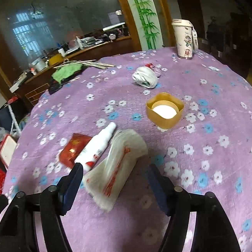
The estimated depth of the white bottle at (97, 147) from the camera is 18.8 centimetres.
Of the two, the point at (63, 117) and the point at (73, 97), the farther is the point at (73, 97).
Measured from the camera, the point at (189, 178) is 14.5 centimetres away.
